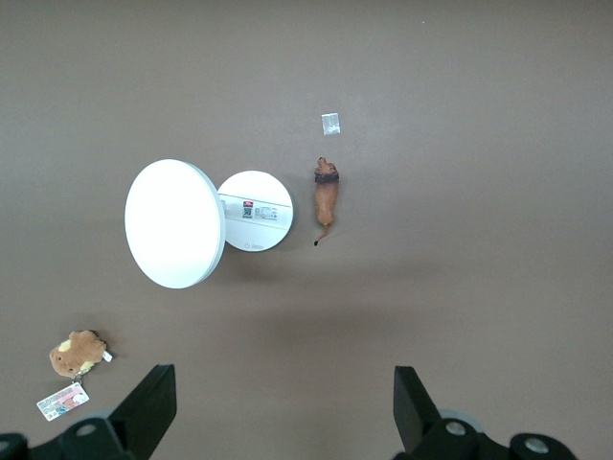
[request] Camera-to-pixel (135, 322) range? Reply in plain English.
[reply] The estimated depth of pixel (135, 322) from the camera is 59.9 cm.
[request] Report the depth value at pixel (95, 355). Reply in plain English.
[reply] From where the picture was taken, pixel (95, 355) is about 57.8 cm away.
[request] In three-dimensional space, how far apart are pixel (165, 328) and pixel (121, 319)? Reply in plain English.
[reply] Taking depth into account, pixel (165, 328) and pixel (121, 319) are 7.4 cm apart.
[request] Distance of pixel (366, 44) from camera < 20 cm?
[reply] Nope.
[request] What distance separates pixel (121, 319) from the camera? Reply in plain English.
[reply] Pixel (121, 319) is at a depth of 59.9 cm.
